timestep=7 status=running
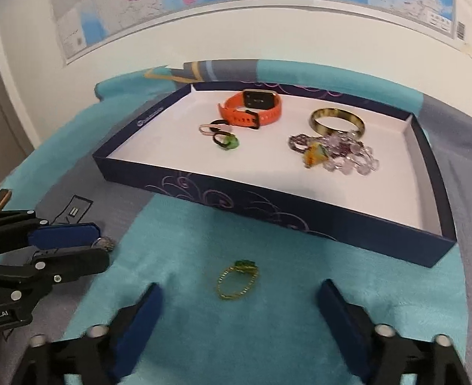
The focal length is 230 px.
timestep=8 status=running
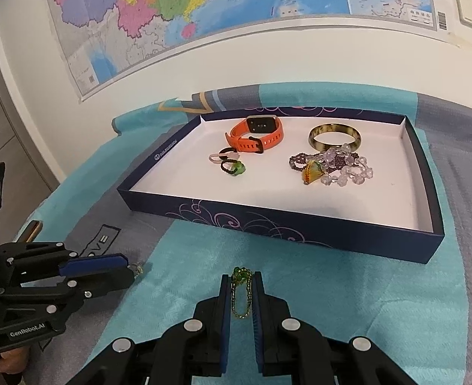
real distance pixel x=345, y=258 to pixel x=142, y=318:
0.15 m
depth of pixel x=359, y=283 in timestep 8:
0.12 m
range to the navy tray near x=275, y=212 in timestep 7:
0.14 m
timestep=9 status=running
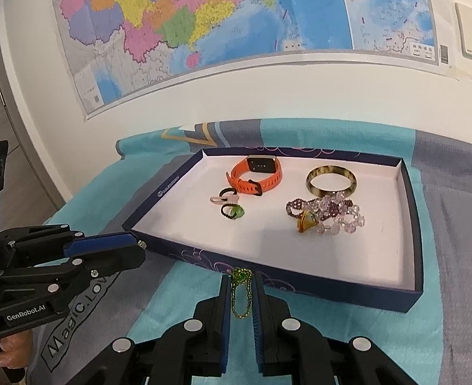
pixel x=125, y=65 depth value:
0.45 m
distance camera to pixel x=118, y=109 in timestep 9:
0.55 m
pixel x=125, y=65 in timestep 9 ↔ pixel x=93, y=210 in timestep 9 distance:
0.35 m
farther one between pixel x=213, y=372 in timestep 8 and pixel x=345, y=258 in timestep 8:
Pixel x=345, y=258 in timestep 8
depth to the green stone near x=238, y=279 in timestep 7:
0.12 m
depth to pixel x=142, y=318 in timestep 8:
0.14 m
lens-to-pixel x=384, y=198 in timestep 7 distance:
0.15 m
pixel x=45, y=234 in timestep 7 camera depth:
0.12 m
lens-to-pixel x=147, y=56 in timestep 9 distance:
0.41 m
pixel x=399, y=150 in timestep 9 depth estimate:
0.28 m
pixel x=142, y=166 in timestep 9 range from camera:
0.47 m
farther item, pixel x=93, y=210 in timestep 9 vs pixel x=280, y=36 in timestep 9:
Pixel x=93, y=210 in timestep 9
